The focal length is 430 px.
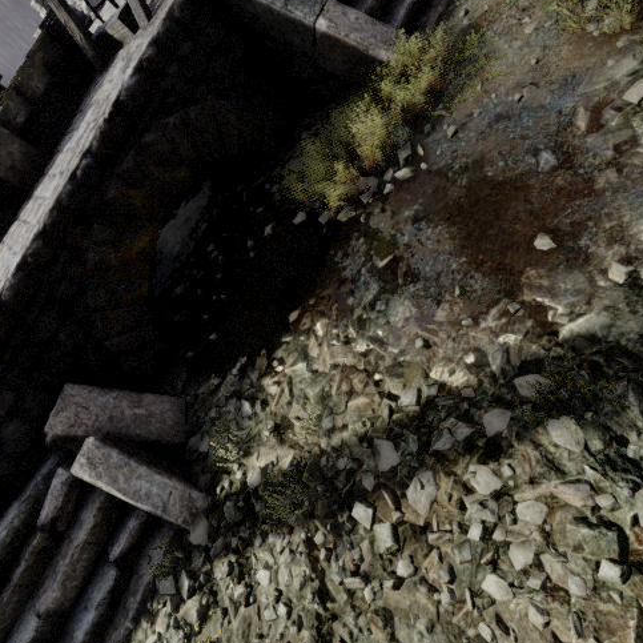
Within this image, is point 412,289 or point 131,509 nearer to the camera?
point 412,289

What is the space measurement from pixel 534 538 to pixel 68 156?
18.6ft

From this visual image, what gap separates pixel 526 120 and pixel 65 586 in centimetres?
488

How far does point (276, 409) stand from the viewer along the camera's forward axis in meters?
3.28

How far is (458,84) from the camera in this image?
3.47 metres

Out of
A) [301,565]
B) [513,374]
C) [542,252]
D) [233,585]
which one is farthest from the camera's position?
[233,585]

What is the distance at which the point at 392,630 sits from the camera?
2085 mm

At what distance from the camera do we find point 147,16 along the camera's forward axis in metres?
5.10

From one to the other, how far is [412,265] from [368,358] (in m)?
0.73

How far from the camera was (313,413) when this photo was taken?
118 inches

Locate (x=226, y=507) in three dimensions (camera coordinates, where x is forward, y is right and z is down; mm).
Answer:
(3112, -689, 1373)

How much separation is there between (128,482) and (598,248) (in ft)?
11.7

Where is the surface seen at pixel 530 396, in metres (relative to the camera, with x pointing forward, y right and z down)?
(2.12, 1.06, 0.38)

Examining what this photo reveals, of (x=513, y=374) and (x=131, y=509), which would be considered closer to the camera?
(x=513, y=374)

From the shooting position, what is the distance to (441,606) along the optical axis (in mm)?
1988

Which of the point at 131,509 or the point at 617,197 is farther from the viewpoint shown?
the point at 131,509

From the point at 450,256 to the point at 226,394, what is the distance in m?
2.21

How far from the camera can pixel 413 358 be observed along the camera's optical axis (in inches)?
105

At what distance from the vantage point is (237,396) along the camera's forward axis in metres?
3.66

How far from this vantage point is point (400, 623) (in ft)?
6.80

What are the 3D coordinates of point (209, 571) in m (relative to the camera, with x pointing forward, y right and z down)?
(3.03, -0.80, 1.80)

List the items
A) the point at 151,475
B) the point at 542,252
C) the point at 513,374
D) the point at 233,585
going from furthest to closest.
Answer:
the point at 151,475 → the point at 233,585 → the point at 542,252 → the point at 513,374

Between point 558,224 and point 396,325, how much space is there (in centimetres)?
112
